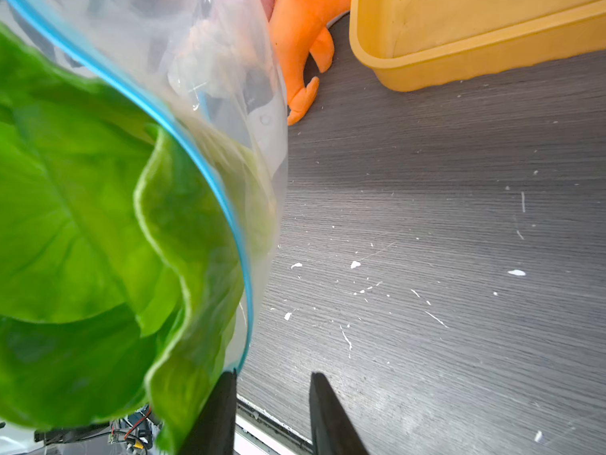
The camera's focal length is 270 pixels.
1. Which sits further from the lens, the spot at (134, 436) or the spot at (353, 167)?
the spot at (134, 436)
2. I'm wondering how far the spot at (353, 167) is from the spot at (384, 235). (Unit: metres)
~0.084 metres
3. Give me the difference in range between the spot at (590, 448) and the spot at (351, 443), the first being farther. (Unit: metres)
~0.142 metres
4. How much is the distance from the spot at (351, 443) to the spot at (134, 436)? (Unit: metres)
~0.537 metres
5. Estimate the distance that separates the spot at (544, 84) and the spot at (590, 448). (Unit: metres)
~0.260 metres
6. Find the distance between the spot at (384, 235) and the camera. (Unit: metres)
~0.295 metres
